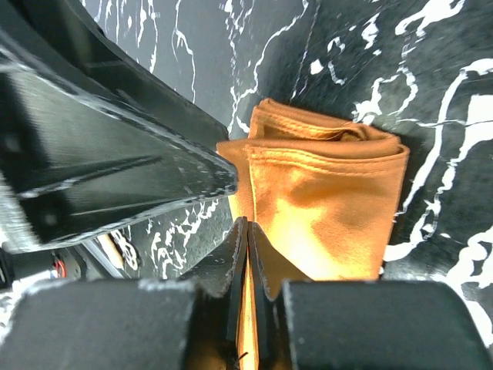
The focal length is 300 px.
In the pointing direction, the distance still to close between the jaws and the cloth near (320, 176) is 18 millimetres.
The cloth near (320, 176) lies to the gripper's right.
